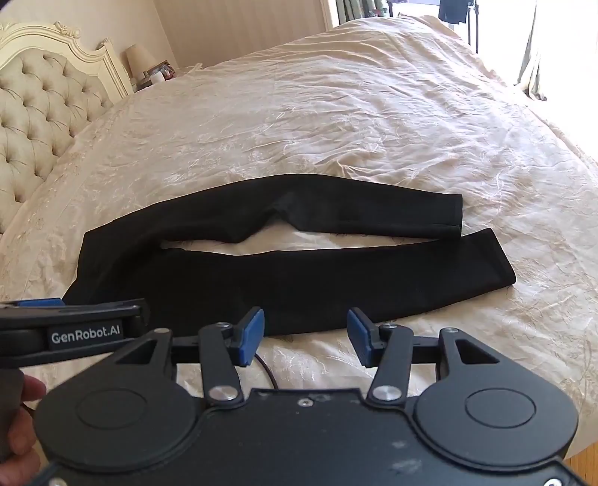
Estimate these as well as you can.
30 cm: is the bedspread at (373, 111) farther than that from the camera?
yes
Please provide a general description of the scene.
A pair of black trousers lies on a large bed covered with a wrinkled cream-coloured spread, with an ornate headboard to the left and bright light entering from the upper right. In the foreground is a dark gripper with blue-tipped jaws, and part of a second device held by a hand is visible at the left edge.
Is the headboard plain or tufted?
Tufted, with buttons
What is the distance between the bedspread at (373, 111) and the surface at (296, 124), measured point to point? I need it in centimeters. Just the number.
20.0
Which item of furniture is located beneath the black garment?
A bed
